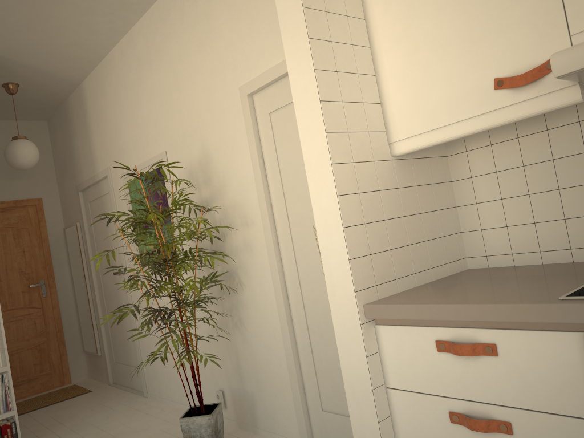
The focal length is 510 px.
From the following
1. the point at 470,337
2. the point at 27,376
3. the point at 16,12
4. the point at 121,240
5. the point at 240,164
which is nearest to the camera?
the point at 470,337

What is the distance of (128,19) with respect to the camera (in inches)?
144

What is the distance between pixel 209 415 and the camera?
2.80 meters

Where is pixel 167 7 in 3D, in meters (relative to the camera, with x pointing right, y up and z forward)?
(-0.82, 1.38, 3.34)

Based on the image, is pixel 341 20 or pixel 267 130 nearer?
pixel 341 20

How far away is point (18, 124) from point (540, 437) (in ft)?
19.0

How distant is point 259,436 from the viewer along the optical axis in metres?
3.06

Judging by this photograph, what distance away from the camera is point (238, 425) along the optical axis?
325cm

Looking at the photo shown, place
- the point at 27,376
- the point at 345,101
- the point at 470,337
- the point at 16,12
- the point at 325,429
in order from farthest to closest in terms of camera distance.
the point at 27,376, the point at 16,12, the point at 325,429, the point at 345,101, the point at 470,337

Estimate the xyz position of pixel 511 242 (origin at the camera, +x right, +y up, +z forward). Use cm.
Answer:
(75, -9, 174)

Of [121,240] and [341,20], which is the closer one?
[341,20]

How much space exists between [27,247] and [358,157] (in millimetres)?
4889

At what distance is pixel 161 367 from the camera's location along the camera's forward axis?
4.07 m

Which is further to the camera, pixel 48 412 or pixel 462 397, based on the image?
pixel 48 412

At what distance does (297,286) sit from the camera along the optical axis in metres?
2.69

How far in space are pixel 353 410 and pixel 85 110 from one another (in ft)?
13.5

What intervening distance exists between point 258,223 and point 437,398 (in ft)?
5.42

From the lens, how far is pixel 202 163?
323cm

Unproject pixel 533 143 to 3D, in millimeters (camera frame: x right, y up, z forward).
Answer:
(787, 234, 1648)

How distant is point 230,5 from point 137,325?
9.18 feet

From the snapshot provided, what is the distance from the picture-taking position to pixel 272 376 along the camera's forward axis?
9.56 ft

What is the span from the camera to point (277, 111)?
8.76 ft

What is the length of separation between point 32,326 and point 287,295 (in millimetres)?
3785
